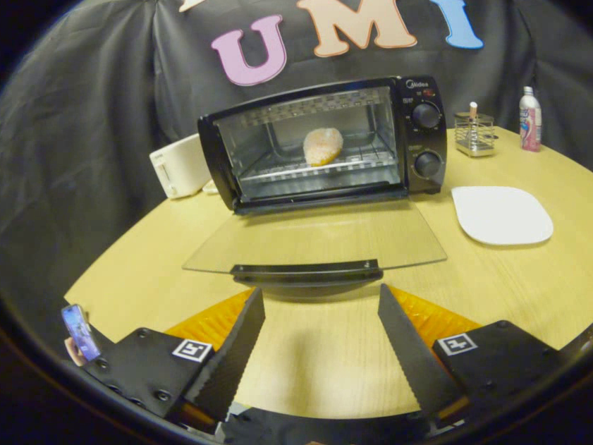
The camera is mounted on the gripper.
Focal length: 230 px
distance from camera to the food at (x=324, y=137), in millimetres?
330 millimetres

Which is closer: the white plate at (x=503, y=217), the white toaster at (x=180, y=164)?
the white plate

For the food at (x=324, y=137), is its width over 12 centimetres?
no

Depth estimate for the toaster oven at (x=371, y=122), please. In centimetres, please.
48.1 centimetres

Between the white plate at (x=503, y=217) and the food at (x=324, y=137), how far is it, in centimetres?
28.5 centimetres

